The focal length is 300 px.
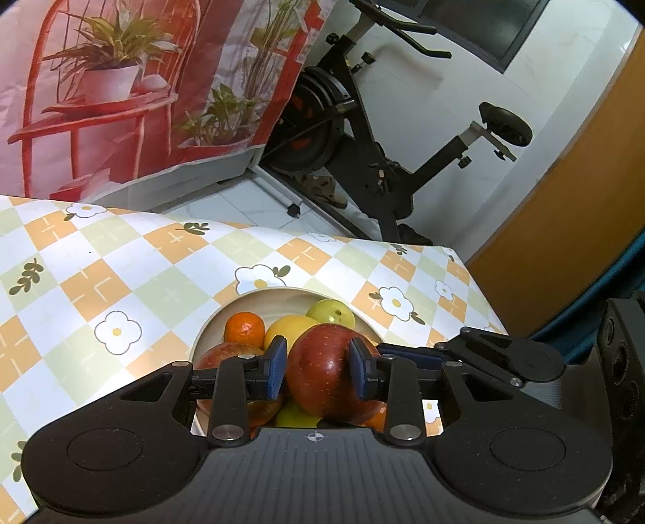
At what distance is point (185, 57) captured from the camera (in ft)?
1.84

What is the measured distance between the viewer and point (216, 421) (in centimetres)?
6.5

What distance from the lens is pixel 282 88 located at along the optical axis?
0.95 m

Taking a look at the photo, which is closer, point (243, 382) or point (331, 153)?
point (243, 382)

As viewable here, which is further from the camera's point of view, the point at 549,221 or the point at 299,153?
the point at 299,153

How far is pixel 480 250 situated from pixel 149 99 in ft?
3.22

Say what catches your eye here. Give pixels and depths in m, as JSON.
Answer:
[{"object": "exercise bike", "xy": [363, 153], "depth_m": 1.072}, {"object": "cream bowl", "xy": [258, 294], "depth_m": 0.275}, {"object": "checked flower-print cloth", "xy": [120, 282], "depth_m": 0.244}, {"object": "big red apple", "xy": [322, 379], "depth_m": 0.149}]

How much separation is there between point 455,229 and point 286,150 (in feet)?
2.84

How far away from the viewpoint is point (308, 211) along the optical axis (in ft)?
4.32

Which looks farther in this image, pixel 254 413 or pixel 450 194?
pixel 450 194

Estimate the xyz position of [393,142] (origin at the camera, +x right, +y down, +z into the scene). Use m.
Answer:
(0.355, -0.597, 1.263)

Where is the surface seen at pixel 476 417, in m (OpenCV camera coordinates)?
(0.039, 0.036, 0.060)

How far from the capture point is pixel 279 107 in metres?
1.03

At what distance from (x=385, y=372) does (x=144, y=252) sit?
27.5cm

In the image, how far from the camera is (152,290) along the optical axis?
0.840 ft

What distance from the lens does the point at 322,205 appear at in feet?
4.39

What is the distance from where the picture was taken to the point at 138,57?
0.45 metres

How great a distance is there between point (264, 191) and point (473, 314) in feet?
3.49
